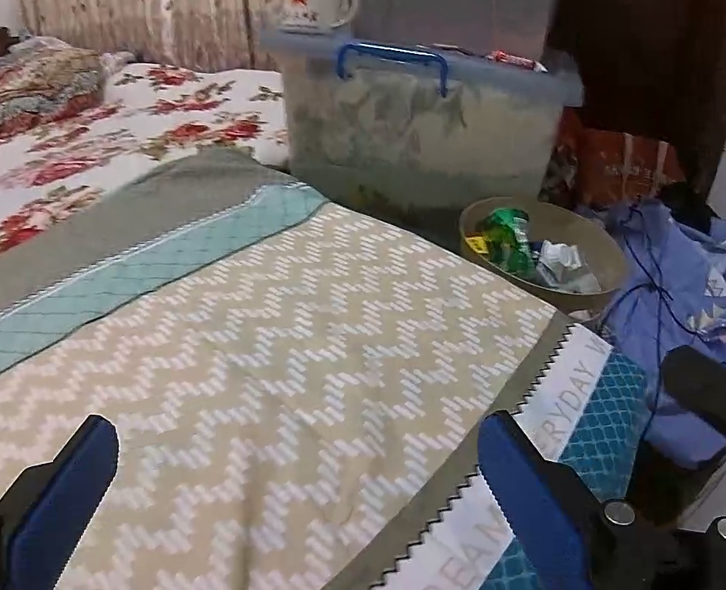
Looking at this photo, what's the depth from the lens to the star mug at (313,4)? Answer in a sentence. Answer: Along the camera's viewing axis, the star mug at (313,4) is 540 mm out.
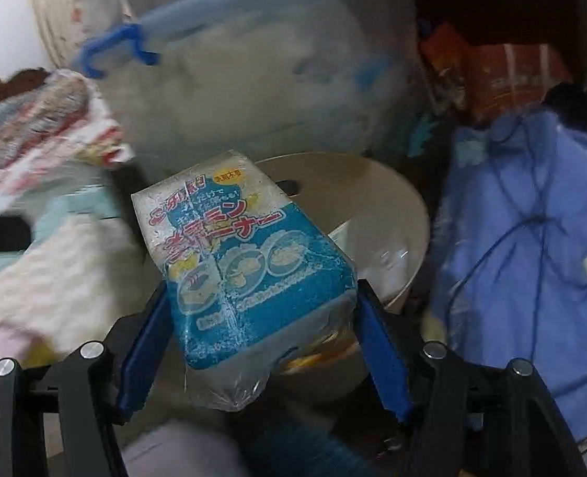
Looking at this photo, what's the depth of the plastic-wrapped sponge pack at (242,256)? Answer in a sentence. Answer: Along the camera's viewing axis, the plastic-wrapped sponge pack at (242,256) is 109 mm out.
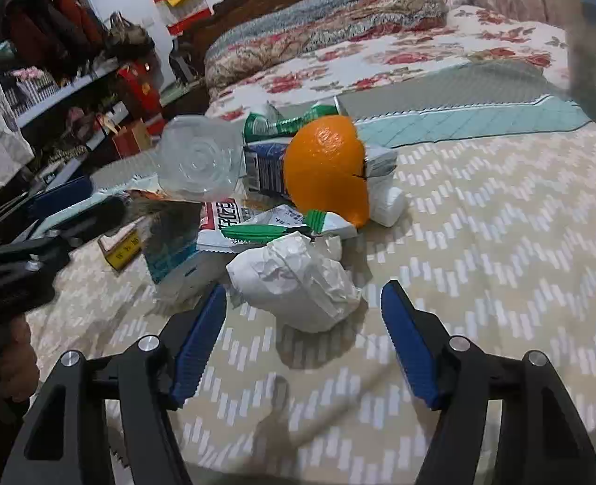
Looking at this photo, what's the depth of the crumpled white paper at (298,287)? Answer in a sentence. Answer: Along the camera's viewing axis, the crumpled white paper at (298,287) is 130 mm out.
